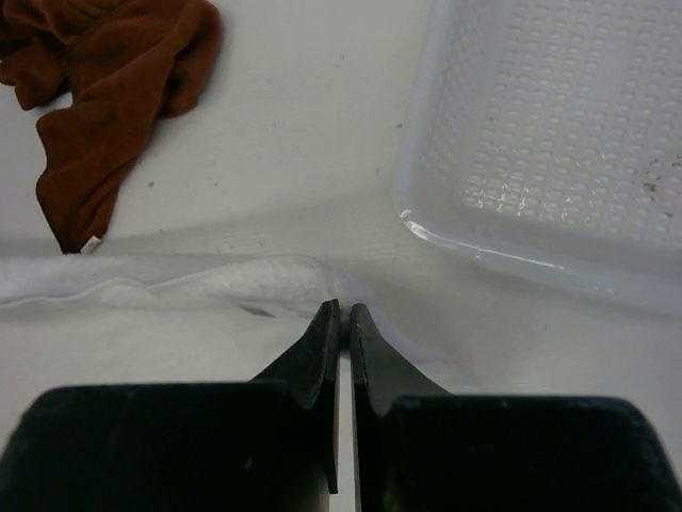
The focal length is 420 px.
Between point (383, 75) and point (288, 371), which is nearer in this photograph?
point (288, 371)

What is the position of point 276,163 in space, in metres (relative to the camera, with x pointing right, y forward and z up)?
(-0.067, 0.385, 0.091)

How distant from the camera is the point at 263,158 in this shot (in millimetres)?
387

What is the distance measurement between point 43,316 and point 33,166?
0.521 feet

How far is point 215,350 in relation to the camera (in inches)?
15.51

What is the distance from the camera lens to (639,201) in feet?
1.054

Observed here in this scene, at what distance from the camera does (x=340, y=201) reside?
1.220 ft

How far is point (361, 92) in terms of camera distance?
1.211ft

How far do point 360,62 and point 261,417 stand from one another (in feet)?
1.265

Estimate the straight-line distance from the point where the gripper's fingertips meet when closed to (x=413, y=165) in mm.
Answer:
142

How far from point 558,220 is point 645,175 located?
0.233 ft

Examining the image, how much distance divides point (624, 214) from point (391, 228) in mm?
183

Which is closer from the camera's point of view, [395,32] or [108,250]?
[395,32]

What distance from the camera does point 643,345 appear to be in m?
0.321

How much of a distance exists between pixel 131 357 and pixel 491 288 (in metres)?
0.348

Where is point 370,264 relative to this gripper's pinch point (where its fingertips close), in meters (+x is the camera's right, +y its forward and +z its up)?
(0.019, 0.216, 0.017)

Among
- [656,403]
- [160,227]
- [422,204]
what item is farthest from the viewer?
[160,227]

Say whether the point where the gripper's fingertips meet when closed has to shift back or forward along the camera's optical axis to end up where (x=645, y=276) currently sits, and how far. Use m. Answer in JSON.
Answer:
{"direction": "forward", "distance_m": 0.087}

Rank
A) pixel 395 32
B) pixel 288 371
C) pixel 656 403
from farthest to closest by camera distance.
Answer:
pixel 395 32 → pixel 656 403 → pixel 288 371

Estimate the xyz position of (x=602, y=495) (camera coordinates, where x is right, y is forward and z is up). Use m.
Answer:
(0.018, 0.029, -0.016)

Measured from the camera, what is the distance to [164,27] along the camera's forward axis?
36.6cm

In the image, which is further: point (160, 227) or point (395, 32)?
point (160, 227)

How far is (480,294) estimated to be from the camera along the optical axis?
34.7cm

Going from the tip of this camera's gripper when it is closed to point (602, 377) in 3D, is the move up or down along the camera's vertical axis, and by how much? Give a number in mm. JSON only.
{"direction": "down", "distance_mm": 72}

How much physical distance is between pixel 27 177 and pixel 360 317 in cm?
48.3

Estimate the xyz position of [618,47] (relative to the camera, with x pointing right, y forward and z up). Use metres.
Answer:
(0.211, 0.325, 0.169)

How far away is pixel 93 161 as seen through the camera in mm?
394
